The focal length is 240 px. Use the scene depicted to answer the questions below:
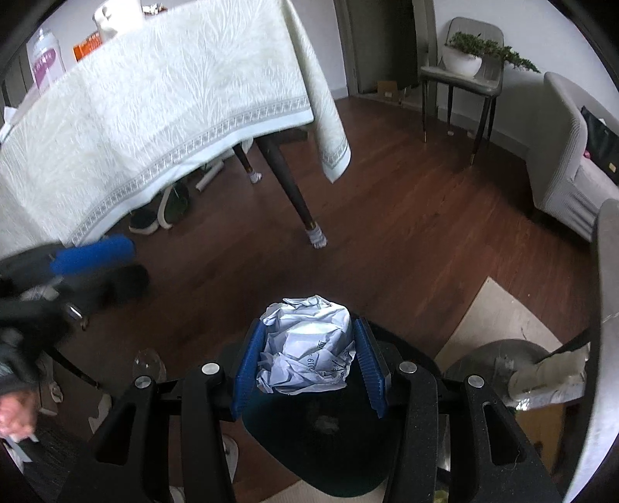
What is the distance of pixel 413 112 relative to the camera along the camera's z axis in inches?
53.70

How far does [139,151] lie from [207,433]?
367 mm

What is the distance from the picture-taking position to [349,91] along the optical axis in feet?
5.72

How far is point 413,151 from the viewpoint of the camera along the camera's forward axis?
103.3 centimetres

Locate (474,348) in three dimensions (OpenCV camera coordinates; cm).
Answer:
(42.7, 22.7, 47.4)

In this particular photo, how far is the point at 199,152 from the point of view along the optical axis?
1.055 ft

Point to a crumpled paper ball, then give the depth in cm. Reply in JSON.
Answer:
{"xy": [308, 344], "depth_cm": 11.0}

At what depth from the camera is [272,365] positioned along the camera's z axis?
0.10 meters

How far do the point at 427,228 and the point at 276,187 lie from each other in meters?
0.64

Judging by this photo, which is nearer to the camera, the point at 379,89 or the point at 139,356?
the point at 139,356

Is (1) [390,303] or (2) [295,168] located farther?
(2) [295,168]

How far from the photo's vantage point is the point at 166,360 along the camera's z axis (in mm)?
601

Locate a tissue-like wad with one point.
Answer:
(549, 368)

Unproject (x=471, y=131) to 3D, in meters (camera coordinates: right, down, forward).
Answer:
(1.058, -0.841, 1.099)

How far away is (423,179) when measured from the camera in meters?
0.89

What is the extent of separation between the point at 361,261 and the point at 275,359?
0.62 m

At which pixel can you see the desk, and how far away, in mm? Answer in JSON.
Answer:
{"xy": [163, 101], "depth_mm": 233}

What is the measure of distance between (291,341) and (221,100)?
364mm

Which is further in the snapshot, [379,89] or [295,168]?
[379,89]

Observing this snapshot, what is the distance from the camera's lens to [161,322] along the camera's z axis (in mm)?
687
